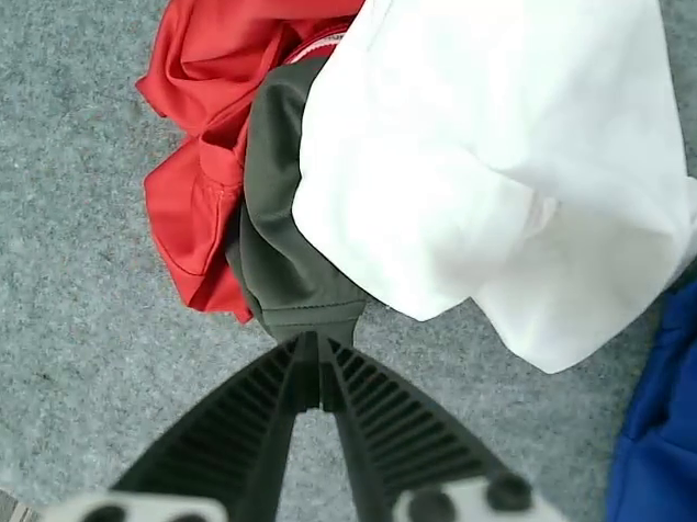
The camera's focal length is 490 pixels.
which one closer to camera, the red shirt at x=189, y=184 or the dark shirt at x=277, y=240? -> The dark shirt is nearer.
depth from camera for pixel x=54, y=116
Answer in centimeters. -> It's 28.2 cm away.
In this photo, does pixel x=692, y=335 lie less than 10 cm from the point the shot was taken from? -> no
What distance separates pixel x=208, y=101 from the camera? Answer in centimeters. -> Looks like 23.1 cm.
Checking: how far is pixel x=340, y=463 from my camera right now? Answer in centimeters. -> Somewhere near 27.4 cm.
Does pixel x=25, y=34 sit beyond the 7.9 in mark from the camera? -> yes
